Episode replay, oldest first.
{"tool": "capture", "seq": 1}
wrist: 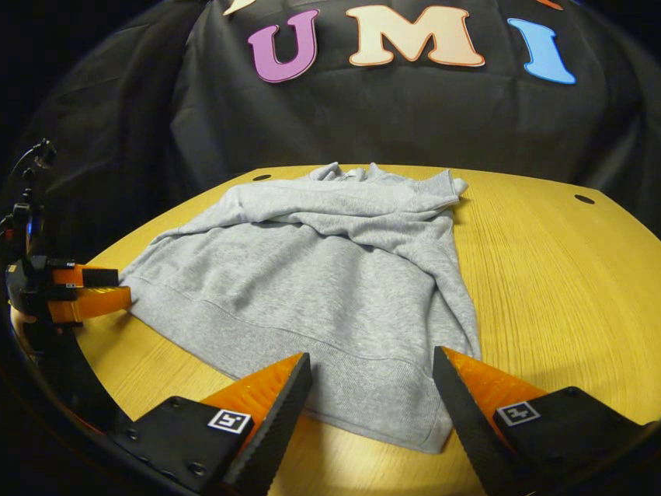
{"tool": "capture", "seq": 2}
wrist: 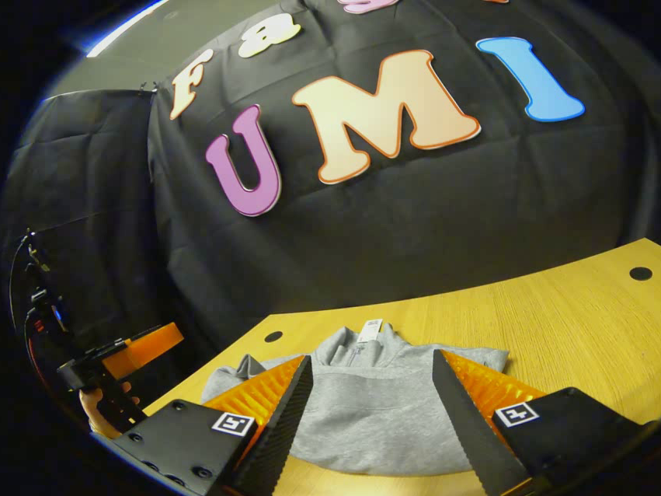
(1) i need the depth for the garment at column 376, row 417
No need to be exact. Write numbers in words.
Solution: twenty-four centimetres
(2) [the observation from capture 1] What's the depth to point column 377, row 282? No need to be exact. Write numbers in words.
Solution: twenty-three centimetres
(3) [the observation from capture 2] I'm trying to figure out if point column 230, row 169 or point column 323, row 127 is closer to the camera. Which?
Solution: point column 323, row 127
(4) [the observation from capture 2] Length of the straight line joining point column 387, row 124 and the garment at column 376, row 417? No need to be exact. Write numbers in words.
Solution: fifty-eight centimetres
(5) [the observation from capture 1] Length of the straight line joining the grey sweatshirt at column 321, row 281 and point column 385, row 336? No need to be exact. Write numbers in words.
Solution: nine centimetres
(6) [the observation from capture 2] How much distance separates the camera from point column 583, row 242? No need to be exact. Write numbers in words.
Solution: thirty-three centimetres
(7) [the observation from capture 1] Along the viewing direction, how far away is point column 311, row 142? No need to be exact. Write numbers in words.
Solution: seventy-four centimetres
